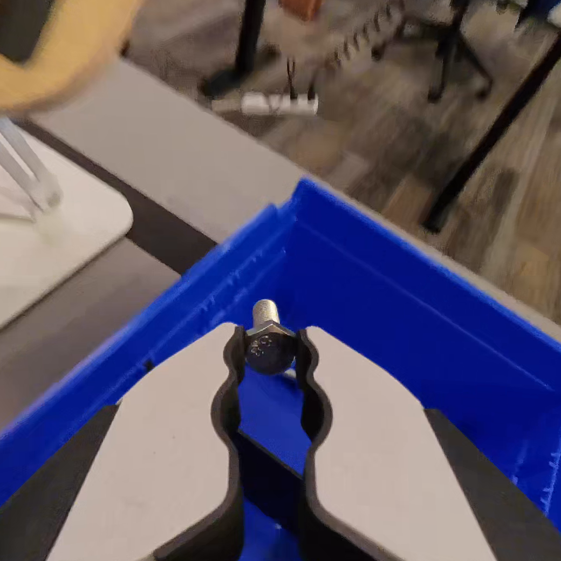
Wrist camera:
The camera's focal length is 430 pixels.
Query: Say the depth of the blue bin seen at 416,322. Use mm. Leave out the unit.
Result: 277
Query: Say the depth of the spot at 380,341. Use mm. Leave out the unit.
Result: 300
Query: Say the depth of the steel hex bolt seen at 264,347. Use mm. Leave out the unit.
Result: 138
